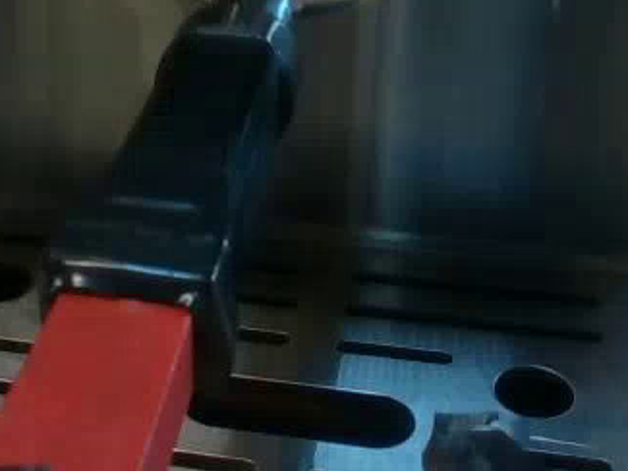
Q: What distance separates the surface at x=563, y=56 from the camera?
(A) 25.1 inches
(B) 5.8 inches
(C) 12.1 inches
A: C
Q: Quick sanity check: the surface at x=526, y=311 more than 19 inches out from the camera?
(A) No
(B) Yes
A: A
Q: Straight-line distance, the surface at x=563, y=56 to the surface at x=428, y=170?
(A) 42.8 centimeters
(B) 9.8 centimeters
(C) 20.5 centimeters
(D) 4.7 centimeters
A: D
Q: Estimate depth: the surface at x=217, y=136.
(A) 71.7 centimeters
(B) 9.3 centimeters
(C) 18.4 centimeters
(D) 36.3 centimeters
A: C
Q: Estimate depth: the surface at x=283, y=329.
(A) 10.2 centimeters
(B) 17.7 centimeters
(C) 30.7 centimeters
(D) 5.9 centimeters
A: C
